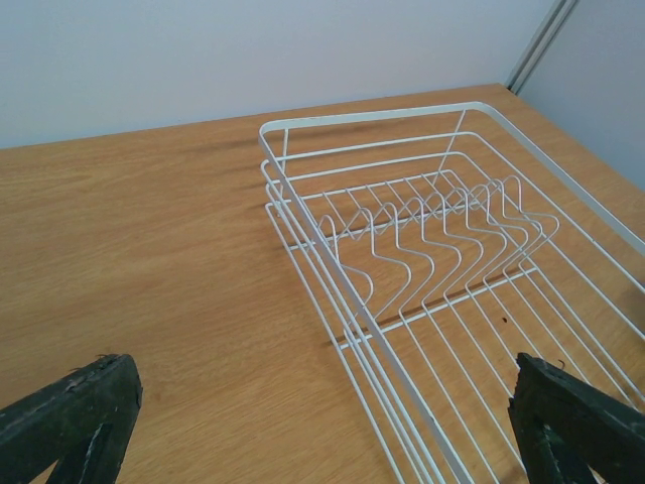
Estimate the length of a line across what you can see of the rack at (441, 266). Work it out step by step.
True size ~ 30.4 cm
Opposite edges: (329, 333), (598, 202)
Apparent size = sqrt((598 - 329)**2 + (333 - 202)**2) = 299 px
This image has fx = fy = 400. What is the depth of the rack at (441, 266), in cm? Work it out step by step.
Depth = focal length * true size / apparent size = 400 * 30.4 / 299 = 40.7 cm
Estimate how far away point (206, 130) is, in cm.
51.8
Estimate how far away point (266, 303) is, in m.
0.372
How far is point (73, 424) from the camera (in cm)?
7.1
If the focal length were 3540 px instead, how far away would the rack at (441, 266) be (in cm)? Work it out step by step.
Depth = focal length * true size / apparent size = 3540 * 30.4 / 299 = 359.9 cm
